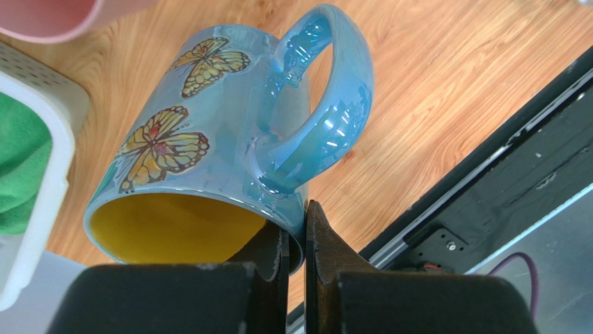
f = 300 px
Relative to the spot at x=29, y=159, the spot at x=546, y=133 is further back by 9.7 centimetres.
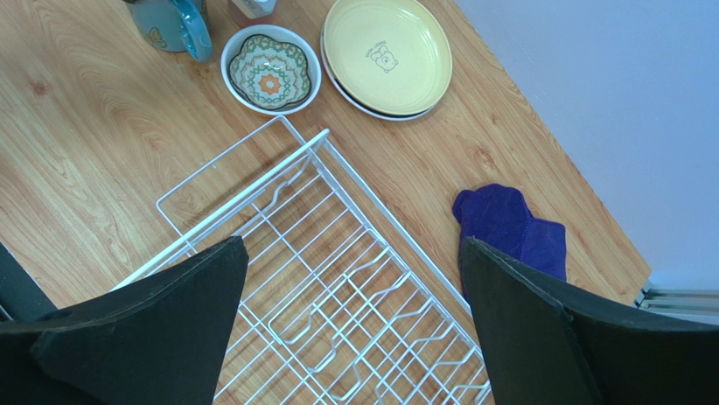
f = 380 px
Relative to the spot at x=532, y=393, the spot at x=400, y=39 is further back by 47.7 centimetres.
